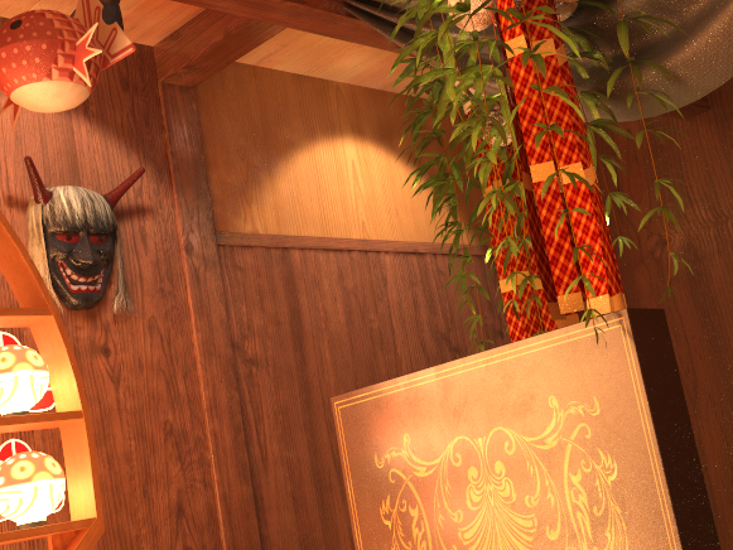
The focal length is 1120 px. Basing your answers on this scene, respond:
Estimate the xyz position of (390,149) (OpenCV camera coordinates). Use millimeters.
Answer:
(91, -476, 4242)

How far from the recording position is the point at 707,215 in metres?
4.39

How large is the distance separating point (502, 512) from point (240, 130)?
193cm

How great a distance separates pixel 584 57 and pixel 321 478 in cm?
176

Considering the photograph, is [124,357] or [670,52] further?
[124,357]

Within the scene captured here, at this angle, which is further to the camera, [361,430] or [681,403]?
[361,430]

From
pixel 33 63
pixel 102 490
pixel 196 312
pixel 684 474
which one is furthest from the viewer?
pixel 196 312

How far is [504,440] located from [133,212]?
160cm

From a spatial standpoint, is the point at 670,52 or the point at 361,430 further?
the point at 361,430

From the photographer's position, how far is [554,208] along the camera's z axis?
2.26 meters

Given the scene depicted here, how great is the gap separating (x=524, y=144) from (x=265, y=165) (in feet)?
5.15

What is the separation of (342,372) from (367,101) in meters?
1.08

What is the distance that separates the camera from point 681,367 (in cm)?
447

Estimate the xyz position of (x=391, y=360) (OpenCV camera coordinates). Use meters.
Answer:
(0.09, 0.30, 3.96)

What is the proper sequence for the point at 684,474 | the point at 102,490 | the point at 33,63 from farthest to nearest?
the point at 102,490 > the point at 33,63 > the point at 684,474

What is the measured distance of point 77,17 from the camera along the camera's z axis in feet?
8.24

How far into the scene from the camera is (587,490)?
2.11 metres

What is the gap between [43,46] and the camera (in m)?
2.28

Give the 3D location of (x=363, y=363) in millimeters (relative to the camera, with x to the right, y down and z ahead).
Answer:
(-5, 302, 3863)

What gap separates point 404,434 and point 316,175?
1685mm

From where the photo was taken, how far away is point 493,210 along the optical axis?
2.34 meters

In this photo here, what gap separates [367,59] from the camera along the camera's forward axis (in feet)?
13.1

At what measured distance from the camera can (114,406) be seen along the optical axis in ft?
10.5
